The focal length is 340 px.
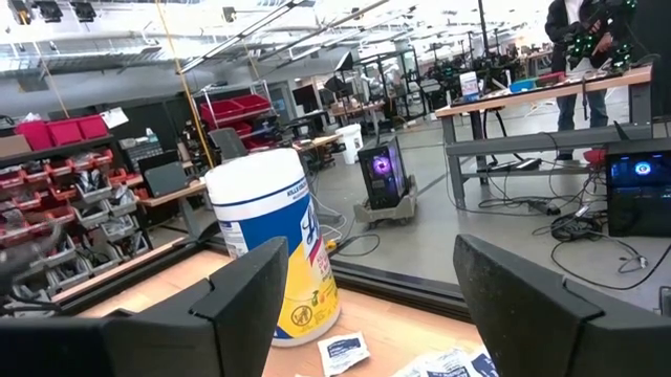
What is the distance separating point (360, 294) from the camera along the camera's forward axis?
464 mm

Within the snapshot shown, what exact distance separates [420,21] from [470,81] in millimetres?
2956

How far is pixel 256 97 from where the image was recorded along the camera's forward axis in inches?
160.27

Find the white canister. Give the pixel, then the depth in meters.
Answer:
[299, 243], 0.371 meters

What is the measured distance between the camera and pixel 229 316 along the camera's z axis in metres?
0.063

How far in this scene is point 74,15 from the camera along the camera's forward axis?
3215mm

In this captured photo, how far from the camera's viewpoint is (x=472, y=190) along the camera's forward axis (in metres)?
2.965

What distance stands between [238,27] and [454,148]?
3364 millimetres

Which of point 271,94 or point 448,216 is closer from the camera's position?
point 448,216

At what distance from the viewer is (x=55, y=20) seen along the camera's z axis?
9.785 ft

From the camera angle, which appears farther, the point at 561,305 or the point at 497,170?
the point at 497,170

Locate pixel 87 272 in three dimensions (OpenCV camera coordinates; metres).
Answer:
(-1.252, 0.415, 1.690)

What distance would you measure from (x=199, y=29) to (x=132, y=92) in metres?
1.082

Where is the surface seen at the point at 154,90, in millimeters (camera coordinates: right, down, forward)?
(-2178, -1197, 4039)

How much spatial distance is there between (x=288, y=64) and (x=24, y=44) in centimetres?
280.1

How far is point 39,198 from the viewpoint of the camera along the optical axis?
1.593 m

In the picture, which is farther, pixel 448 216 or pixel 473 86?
pixel 448 216

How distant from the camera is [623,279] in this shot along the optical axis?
1498mm
